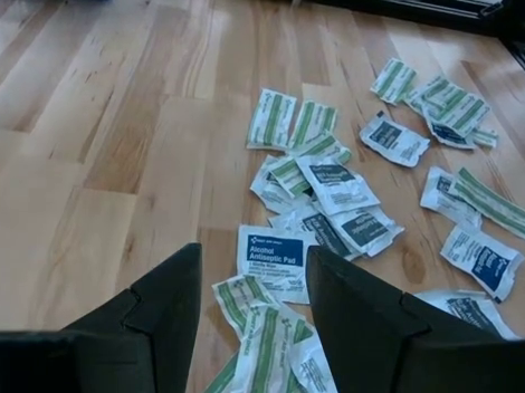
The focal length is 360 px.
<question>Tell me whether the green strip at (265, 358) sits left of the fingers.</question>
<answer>no</answer>
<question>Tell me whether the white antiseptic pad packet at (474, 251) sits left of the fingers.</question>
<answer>no</answer>
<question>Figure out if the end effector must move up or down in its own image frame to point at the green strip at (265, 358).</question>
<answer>down</answer>
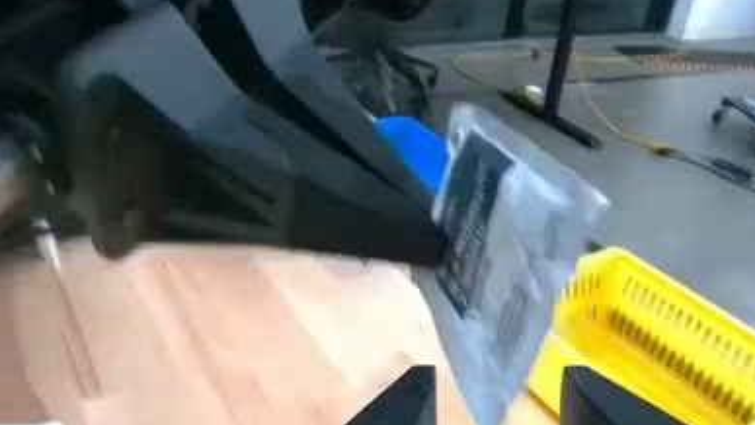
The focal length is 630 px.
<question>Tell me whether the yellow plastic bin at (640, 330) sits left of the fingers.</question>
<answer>no</answer>
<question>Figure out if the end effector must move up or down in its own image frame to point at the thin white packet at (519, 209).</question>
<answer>up</answer>
